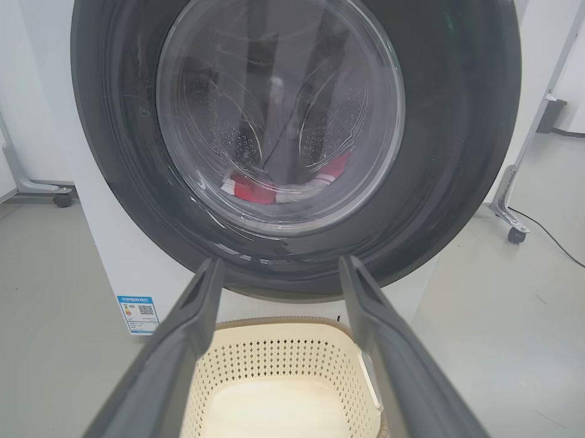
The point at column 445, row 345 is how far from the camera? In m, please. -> The depth is 0.668 m.
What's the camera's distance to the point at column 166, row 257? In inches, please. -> Around 17.6 in.
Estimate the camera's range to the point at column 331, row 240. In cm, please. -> 43.0 cm, roughly.
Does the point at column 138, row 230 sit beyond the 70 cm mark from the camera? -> no
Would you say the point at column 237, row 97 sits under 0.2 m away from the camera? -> no
